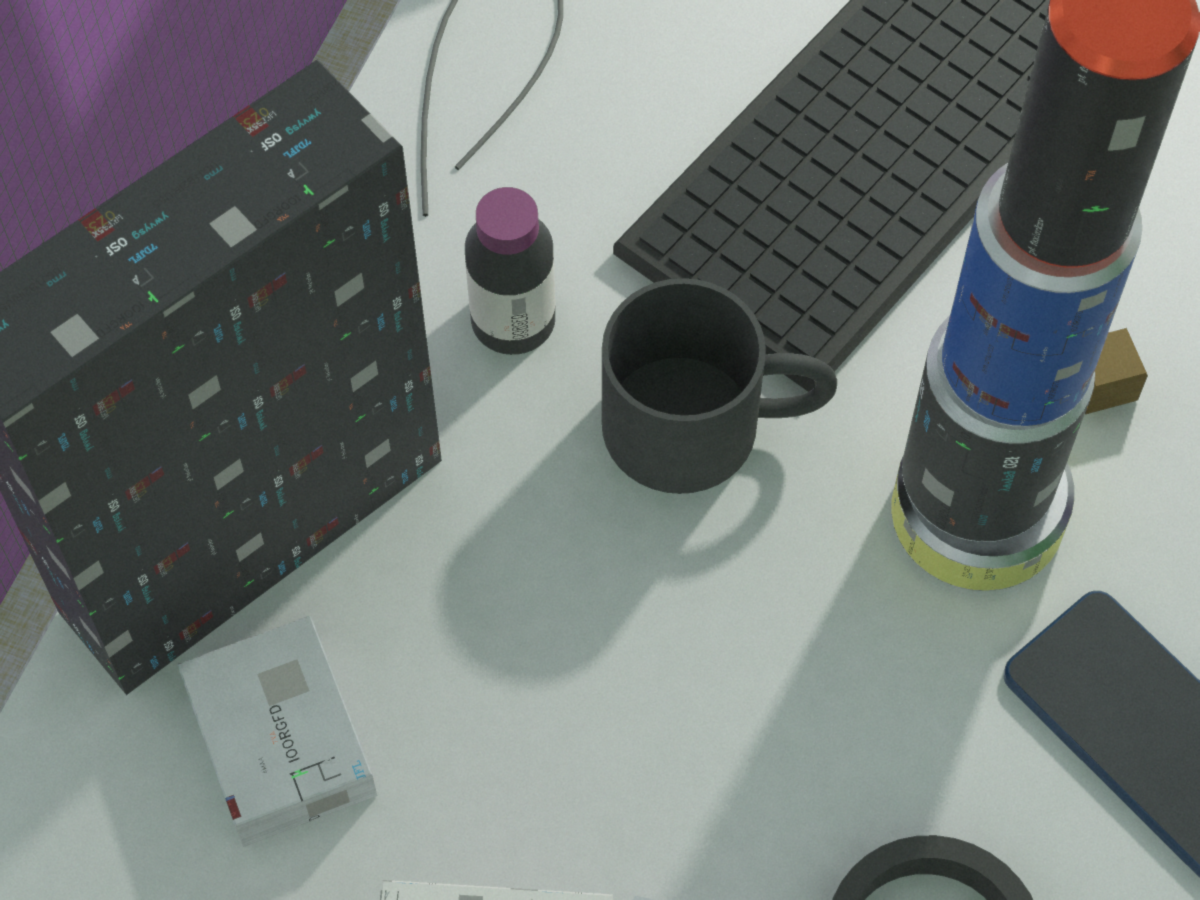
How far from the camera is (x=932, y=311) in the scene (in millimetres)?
1288

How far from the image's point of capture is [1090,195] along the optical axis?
93.8cm

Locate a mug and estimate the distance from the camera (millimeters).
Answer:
(692, 373), 1267 millimeters

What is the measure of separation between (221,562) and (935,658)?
1.115 feet

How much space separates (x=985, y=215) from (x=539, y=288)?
294 mm

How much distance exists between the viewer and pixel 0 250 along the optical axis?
1.809 metres

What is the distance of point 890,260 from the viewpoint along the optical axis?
1282 millimetres

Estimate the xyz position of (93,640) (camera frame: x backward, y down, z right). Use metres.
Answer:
(-1.160, 0.088, -0.233)

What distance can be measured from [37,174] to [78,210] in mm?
93

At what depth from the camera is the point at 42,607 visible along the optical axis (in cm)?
204.1

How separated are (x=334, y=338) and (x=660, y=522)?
0.227 m

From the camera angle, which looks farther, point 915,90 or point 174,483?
point 915,90

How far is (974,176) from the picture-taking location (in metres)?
1.306

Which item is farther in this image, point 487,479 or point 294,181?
point 487,479

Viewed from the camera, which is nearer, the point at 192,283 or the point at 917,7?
the point at 192,283

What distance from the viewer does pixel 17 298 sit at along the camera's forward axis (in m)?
0.970

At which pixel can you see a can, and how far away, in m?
[1027,322], 1.013 m

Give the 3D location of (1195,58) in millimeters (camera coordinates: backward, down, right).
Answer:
(-1360, -211, 321)

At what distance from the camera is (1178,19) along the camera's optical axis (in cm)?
87.8
